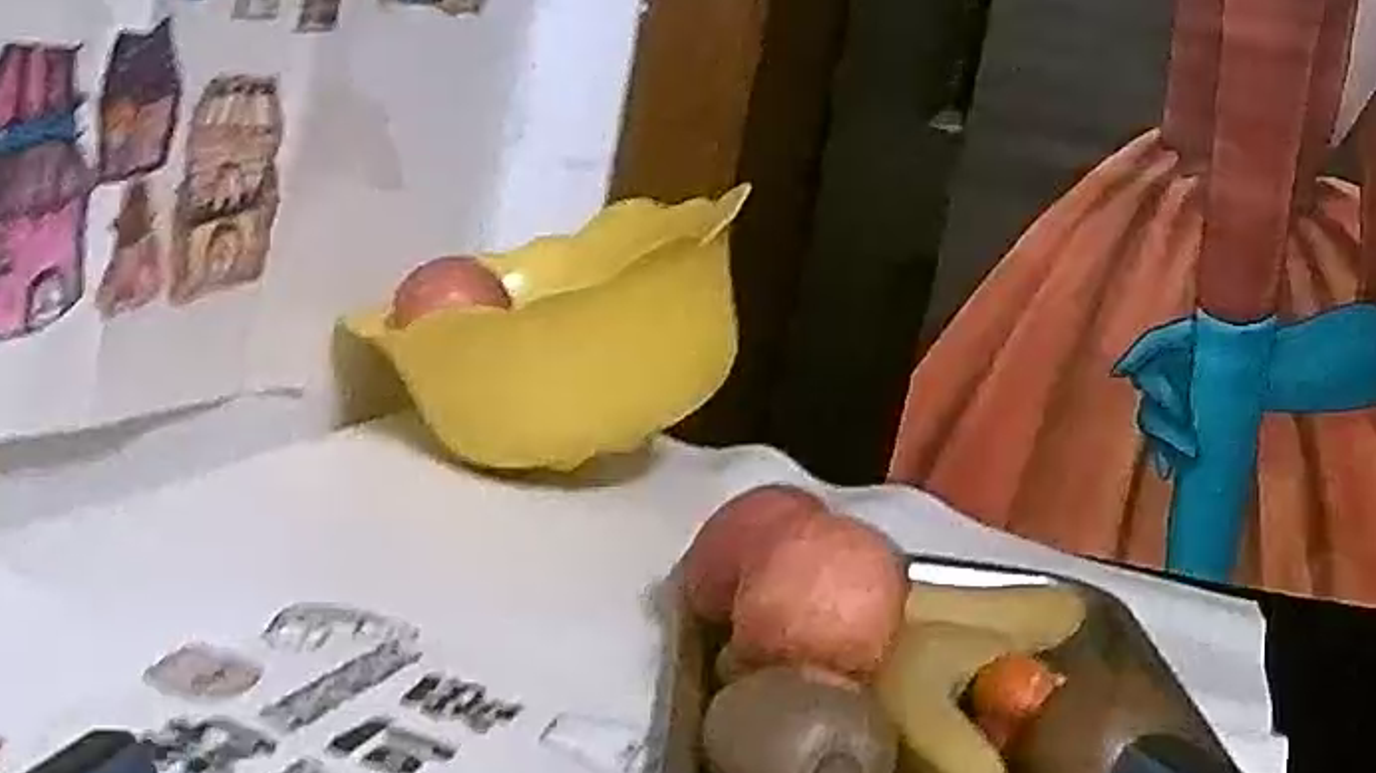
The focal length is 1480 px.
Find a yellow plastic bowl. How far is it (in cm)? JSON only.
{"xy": [615, 332], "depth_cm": 70.2}
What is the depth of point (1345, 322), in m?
1.100
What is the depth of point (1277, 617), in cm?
115.1
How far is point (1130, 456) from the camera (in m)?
1.134
